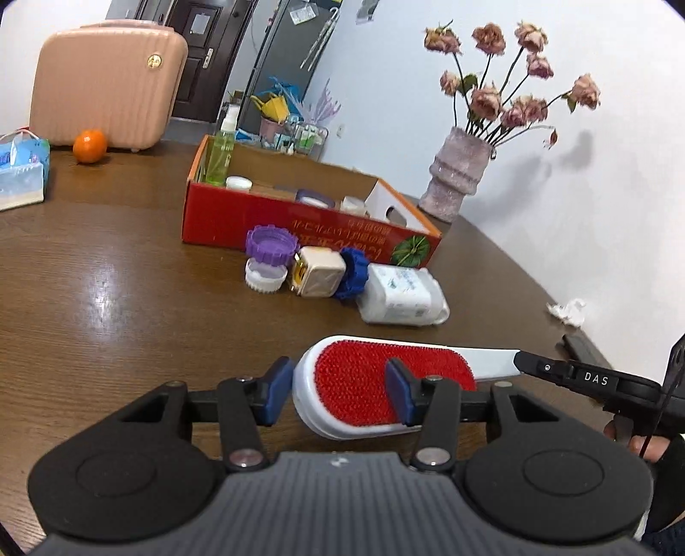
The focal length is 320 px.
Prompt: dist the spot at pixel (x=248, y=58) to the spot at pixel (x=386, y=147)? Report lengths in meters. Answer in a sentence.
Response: A straight line from the spot at pixel (x=248, y=58) to the spot at pixel (x=386, y=147) would be 3.607 m long.

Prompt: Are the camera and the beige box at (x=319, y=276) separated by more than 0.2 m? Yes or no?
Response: Yes.

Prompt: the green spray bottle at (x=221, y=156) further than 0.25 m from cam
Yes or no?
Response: Yes.

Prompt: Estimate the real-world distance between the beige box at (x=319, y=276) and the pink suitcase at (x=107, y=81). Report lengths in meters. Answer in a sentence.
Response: The segment joining the beige box at (x=319, y=276) and the pink suitcase at (x=107, y=81) has a length of 0.511 m.

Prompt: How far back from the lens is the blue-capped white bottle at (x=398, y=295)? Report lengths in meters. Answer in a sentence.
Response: Along the camera's viewing axis, the blue-capped white bottle at (x=398, y=295) is 0.309 m out.

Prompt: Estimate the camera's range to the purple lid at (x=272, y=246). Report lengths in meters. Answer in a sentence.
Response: From where the picture was taken, the purple lid at (x=272, y=246) is about 0.314 m away.

